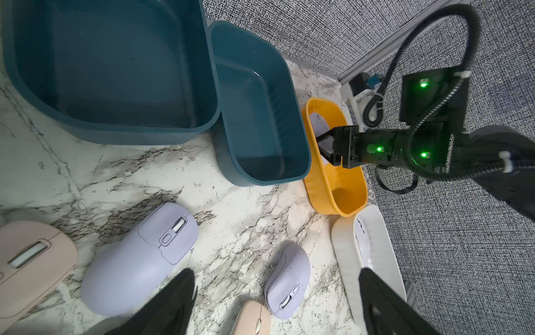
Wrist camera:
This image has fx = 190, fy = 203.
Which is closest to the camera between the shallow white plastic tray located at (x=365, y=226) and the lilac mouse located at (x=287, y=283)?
lilac mouse
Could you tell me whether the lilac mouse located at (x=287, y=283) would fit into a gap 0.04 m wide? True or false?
false
